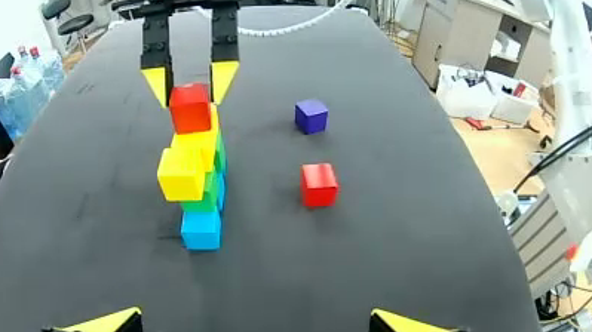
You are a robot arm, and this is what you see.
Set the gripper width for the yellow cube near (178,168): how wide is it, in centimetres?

3.5 centimetres

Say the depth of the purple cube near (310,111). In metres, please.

0.360 metres

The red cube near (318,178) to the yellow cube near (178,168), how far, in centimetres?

13.5 centimetres

